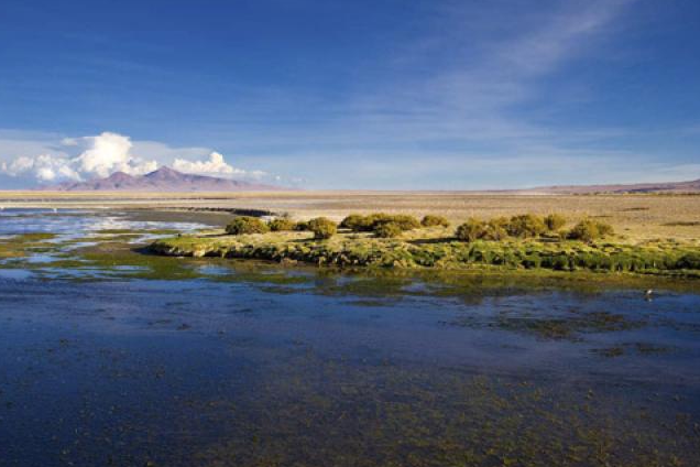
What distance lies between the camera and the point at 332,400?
10.9m

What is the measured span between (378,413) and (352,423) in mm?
603

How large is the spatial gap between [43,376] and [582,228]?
1123 inches

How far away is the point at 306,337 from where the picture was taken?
1534 centimetres

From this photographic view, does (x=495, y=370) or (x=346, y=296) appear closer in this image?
(x=495, y=370)

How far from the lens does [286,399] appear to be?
1096 centimetres

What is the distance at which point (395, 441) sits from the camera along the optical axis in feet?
30.1

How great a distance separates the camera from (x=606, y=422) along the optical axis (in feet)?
32.0

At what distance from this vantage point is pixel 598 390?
1120 centimetres

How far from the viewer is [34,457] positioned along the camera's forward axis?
8.73 m

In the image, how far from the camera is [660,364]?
12732 millimetres

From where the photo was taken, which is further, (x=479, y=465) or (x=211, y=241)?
(x=211, y=241)

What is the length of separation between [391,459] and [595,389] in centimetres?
500

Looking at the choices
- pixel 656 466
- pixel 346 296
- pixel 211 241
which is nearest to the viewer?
pixel 656 466

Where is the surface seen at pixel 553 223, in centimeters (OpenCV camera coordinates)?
(1287, -66, 3614)

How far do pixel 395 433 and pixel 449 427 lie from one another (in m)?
0.94

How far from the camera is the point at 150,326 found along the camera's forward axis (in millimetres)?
16524

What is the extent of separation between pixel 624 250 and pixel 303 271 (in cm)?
1533

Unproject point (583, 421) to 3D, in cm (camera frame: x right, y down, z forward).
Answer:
(399, 320, 981)

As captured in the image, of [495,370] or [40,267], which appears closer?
[495,370]

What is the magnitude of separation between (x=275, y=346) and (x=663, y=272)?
17.5 m

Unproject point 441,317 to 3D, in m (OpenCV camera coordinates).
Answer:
(2.78, 2.54, 17.36)

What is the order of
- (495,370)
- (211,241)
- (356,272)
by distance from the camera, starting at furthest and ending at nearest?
(211,241) > (356,272) > (495,370)
